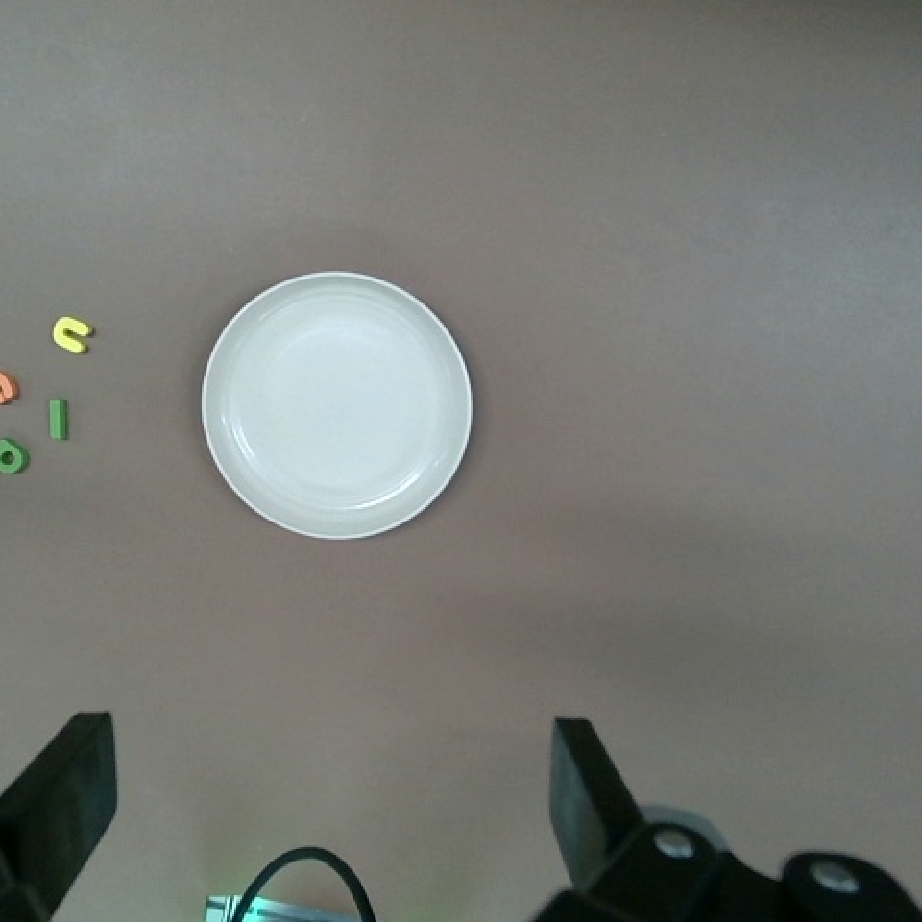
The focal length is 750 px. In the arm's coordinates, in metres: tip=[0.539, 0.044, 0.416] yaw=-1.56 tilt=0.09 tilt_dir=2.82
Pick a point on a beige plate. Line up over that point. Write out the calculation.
Beige plate: at (337, 402)
Where the gripper would land: (385, 433)
Error right in the picture: about -0.037 m
Error up in the picture: about 0.024 m
Picture right, in the arm's axes = (cos(yaw), sin(yaw)) = (cos(-1.56), sin(-1.56)) = (0.011, -1.000)
Picture up, in the arm's axes = (-sin(yaw), cos(yaw)) = (1.000, 0.011)
Move = error right * picture right + error up * picture up = -0.037 * (0.011, -1.000) + 0.024 * (1.000, 0.011) = (0.024, 0.037) m
New position = tip + move = (0.539, 0.044) + (0.024, 0.037) = (0.563, 0.081) m
Length of the move = sqrt(0.024^2 + 0.037^2) = 0.044 m
Lined up to begin with (within 0.02 m)? 0.044 >= 0.02, so no
